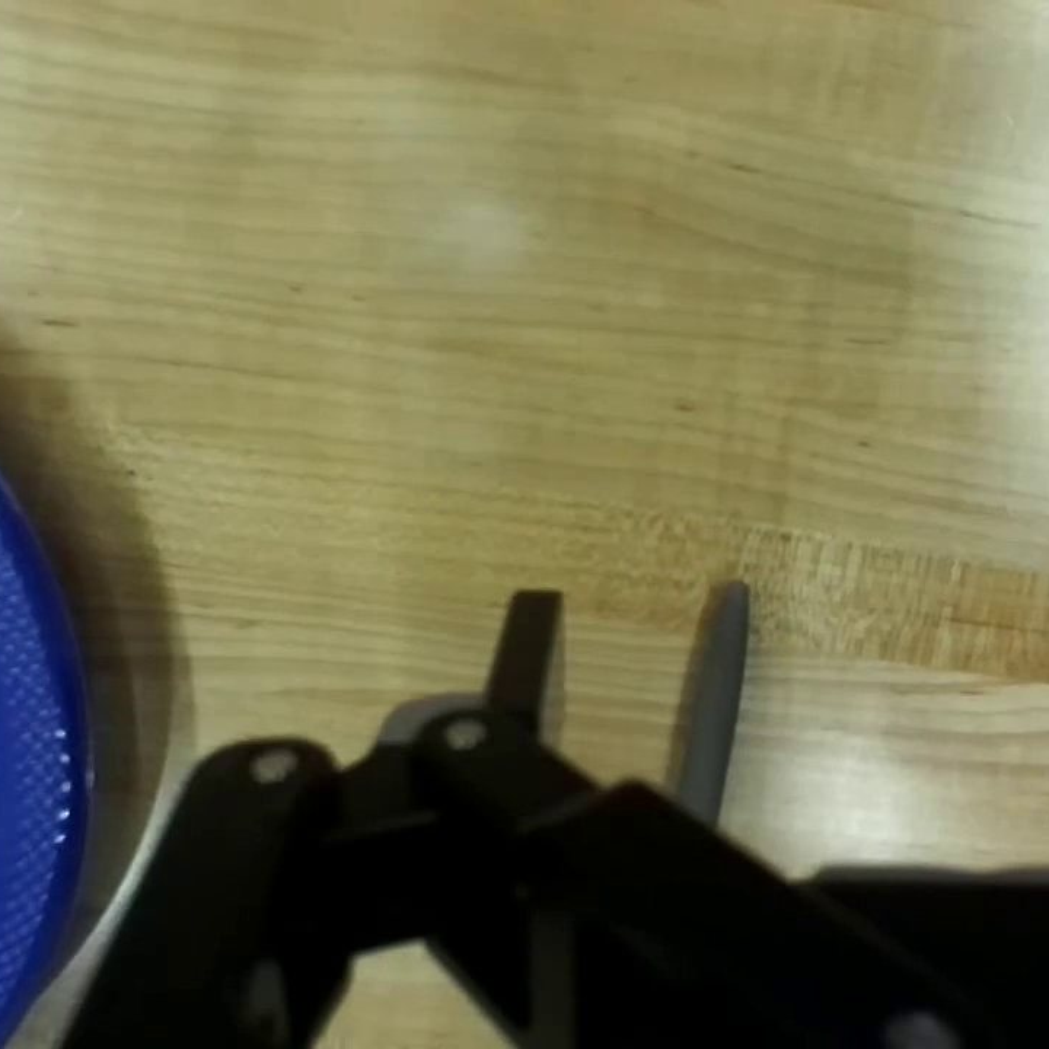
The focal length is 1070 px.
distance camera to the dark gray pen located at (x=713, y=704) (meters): 0.234
